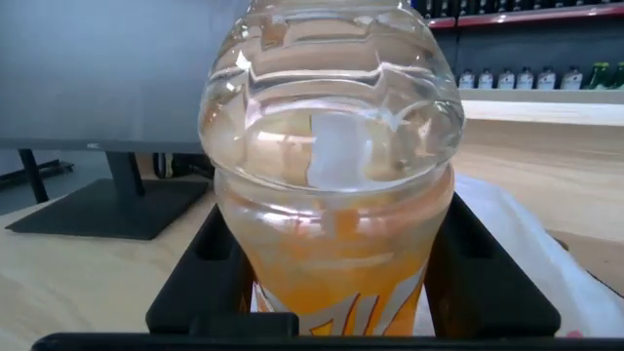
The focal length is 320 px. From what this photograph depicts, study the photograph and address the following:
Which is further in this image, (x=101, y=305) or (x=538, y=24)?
(x=538, y=24)

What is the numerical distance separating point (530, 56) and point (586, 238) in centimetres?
148.1

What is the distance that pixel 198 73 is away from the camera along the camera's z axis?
435 mm

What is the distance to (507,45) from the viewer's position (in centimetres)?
153.2

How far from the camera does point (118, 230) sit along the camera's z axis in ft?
1.465

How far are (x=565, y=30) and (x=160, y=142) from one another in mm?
1793

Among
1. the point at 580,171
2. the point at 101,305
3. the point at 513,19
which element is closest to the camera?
the point at 101,305

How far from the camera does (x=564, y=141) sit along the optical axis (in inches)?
15.27

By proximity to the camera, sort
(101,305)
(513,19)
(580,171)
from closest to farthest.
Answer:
(101,305)
(580,171)
(513,19)

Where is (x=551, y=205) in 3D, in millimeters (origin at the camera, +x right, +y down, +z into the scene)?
(318, 36, 417)

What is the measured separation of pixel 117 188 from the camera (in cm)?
53.5

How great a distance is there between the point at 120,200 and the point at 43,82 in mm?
206

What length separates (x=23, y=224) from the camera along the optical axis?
1.566ft

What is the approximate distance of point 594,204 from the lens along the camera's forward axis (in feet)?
1.299

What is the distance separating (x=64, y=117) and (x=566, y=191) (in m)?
0.708

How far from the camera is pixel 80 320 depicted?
30.5 cm

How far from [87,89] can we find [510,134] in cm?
59.4

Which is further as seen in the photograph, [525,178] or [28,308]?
[525,178]

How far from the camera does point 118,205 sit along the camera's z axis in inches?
20.32

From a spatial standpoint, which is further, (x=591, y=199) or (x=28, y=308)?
(x=591, y=199)

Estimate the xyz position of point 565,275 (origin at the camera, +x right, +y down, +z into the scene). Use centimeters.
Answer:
(17.7, 6.7, 21.9)

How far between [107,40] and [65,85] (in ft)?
0.310

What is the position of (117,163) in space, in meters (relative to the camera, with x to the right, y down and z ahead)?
(-0.311, -0.024, 0.515)
